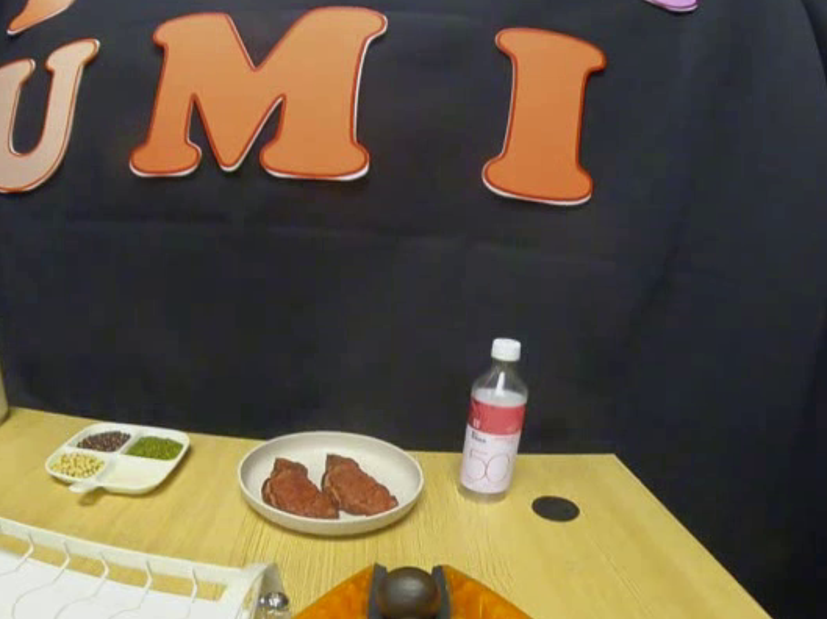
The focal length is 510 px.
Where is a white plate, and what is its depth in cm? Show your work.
Location: (386, 463)
Opposite edges: (239, 483), (422, 483)
Apparent span = 422 - 239 = 183 px
True span ≈ 18.4 cm
Distance = focal length × true span / apparent span = 510 × 18.4 / 183 = 51.3 cm
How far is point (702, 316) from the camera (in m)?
0.632
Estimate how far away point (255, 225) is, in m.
0.603
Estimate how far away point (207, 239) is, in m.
0.606
